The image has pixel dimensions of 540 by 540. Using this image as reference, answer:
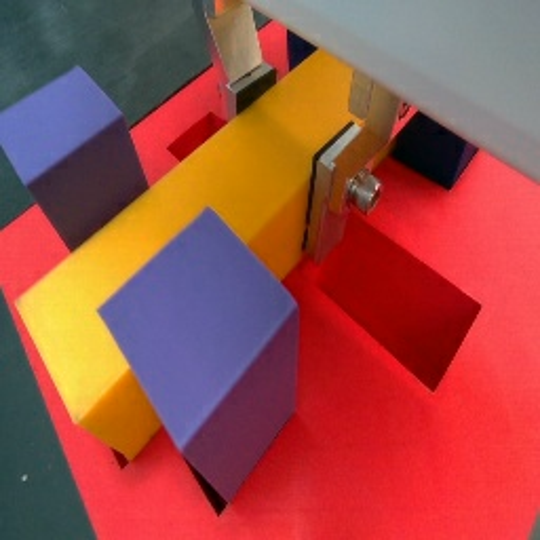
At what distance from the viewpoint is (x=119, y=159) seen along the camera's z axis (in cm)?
10.9

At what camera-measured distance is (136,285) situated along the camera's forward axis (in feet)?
0.240

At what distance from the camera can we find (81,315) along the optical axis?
8.9cm

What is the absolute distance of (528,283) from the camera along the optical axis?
121mm

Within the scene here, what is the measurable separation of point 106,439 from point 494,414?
11.5cm

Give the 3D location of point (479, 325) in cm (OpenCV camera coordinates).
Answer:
(7.7, 1.4, 11.6)

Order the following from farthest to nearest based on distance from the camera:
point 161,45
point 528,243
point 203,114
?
point 161,45 > point 203,114 > point 528,243

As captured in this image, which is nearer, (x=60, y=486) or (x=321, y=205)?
(x=321, y=205)

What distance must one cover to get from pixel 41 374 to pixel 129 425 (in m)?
0.060

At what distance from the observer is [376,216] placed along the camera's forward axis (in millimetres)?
146

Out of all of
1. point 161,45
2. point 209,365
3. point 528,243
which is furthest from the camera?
point 161,45

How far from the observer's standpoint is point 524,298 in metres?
0.119

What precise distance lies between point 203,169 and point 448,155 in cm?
10.3

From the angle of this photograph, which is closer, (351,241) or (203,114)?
(351,241)

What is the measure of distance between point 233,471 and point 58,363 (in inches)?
1.93

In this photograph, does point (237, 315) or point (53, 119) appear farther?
point (53, 119)

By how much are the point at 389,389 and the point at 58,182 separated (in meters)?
0.116

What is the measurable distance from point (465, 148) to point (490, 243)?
0.100 ft

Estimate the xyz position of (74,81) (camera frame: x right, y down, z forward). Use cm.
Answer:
(-6.5, -4.9, 11.2)

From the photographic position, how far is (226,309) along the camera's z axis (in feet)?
0.222

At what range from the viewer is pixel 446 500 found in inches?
3.67

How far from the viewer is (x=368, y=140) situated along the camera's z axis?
0.102m

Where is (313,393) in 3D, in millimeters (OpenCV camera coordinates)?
(17, 31, 113)
